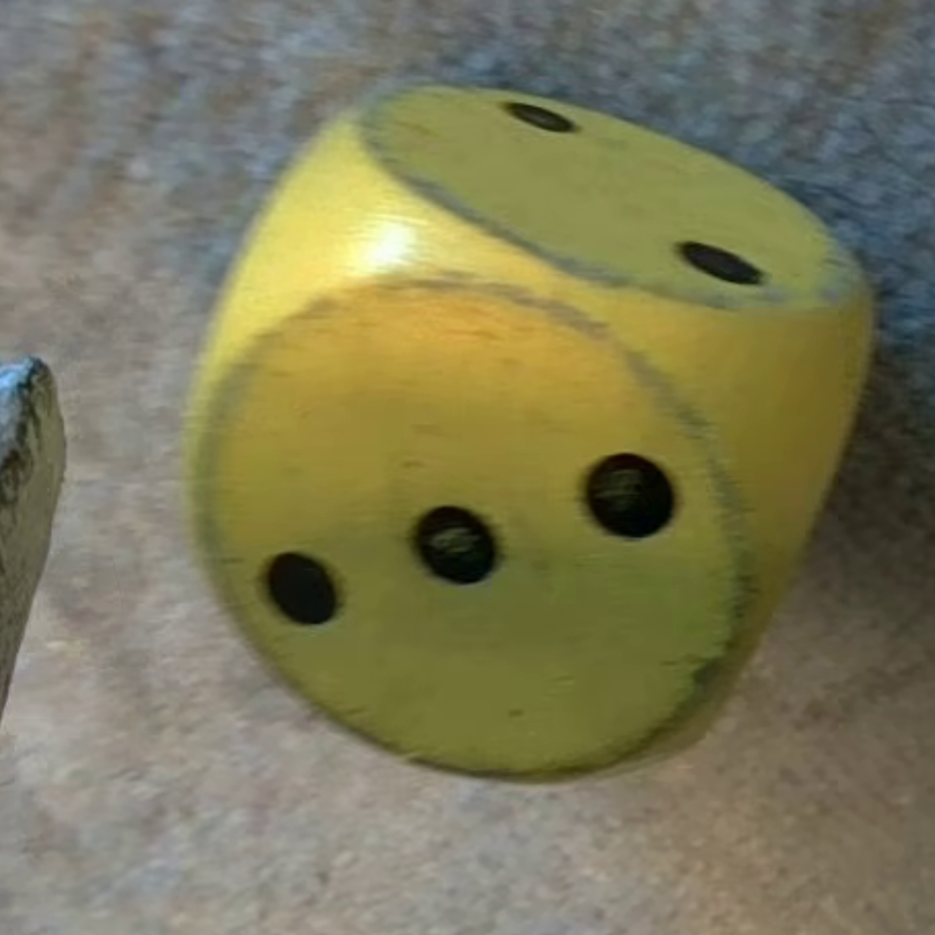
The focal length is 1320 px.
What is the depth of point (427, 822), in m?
0.186
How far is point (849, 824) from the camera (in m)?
0.165
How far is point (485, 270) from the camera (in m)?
0.096
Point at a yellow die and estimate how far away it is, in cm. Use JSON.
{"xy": [530, 377], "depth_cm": 9.7}
